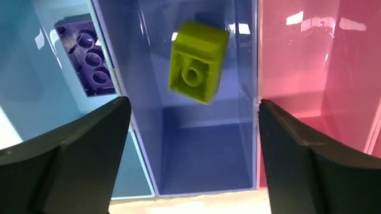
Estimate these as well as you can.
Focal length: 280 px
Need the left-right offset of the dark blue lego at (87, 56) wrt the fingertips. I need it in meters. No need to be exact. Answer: That's 0.08 meters to the left.
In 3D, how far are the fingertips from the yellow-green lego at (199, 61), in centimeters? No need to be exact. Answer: Something like 5 centimeters.
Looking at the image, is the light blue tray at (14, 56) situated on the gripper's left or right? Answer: Left!
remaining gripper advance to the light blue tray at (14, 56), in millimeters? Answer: About 37 millimeters.
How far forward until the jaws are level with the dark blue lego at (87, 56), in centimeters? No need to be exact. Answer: Roughly 6 centimeters.
